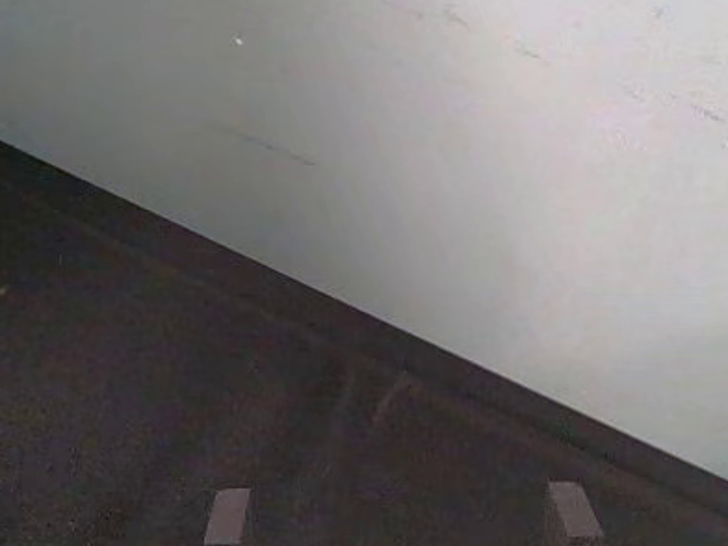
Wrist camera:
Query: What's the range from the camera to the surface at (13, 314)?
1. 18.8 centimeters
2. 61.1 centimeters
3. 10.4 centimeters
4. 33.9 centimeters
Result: 4. 33.9 centimeters
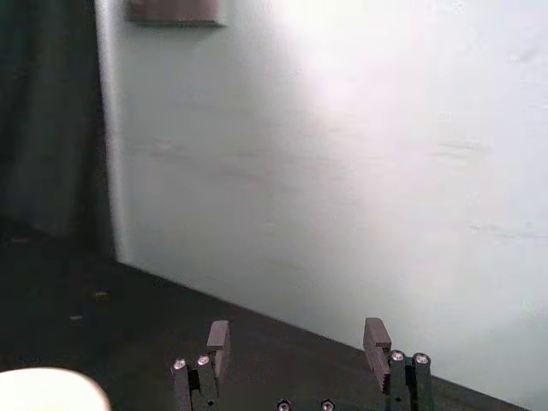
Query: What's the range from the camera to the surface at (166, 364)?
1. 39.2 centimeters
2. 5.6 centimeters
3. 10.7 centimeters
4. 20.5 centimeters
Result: 1. 39.2 centimeters
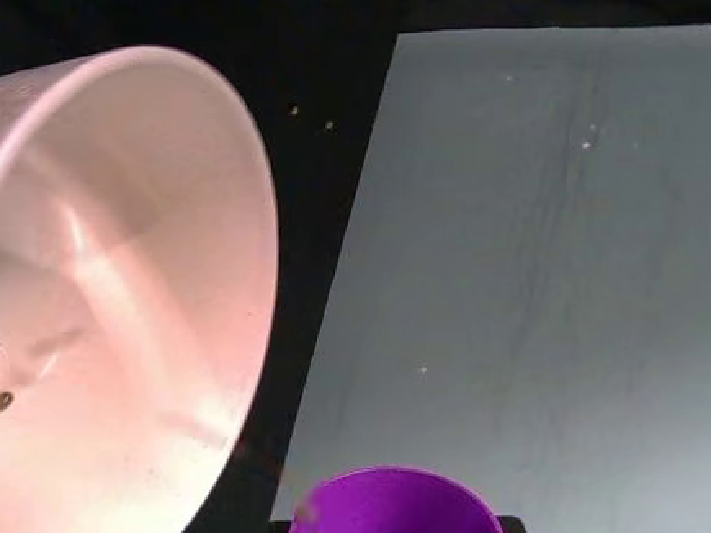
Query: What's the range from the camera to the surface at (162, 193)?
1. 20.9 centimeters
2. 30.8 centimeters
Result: 1. 20.9 centimeters
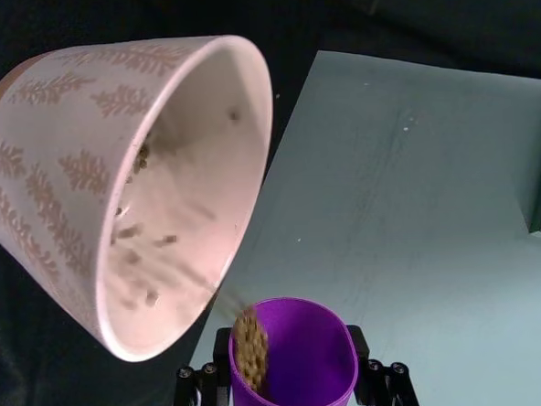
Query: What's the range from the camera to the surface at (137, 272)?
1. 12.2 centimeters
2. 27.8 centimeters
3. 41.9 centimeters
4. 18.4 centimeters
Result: 4. 18.4 centimeters
